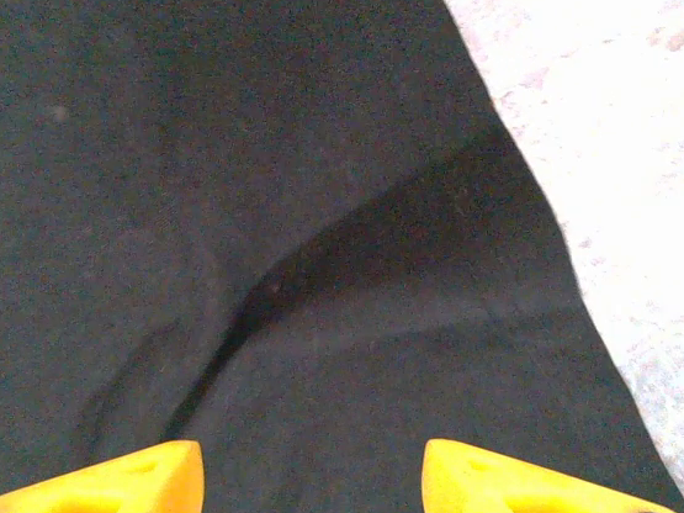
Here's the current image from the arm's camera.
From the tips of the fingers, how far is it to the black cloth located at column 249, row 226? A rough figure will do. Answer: Close to 0.08 metres.
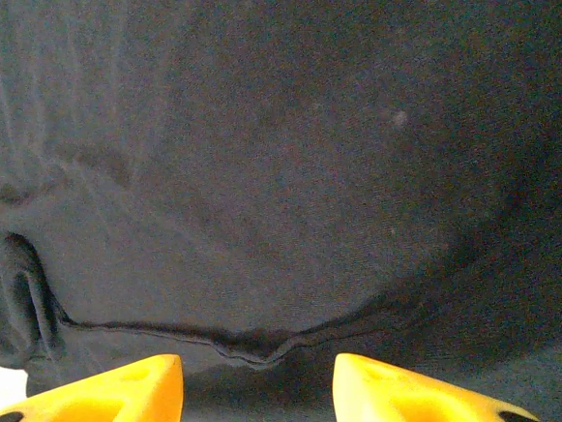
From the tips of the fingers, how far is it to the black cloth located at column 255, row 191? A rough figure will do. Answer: Close to 0.08 metres.
